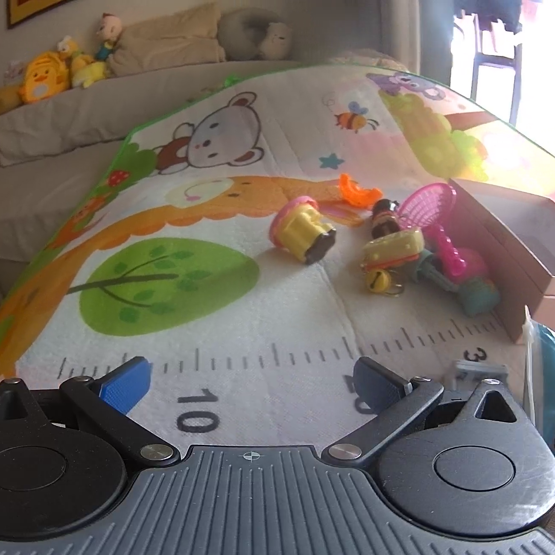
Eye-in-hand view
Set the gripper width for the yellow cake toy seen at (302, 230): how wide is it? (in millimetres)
Something like 57 mm.

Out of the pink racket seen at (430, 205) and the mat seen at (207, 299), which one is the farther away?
The pink racket is further.

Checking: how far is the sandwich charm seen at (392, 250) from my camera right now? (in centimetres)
It's about 24.9 cm away.

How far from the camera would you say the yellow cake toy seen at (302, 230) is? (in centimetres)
26.9 cm or so.

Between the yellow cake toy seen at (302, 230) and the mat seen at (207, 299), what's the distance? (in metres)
About 0.099 m apart.

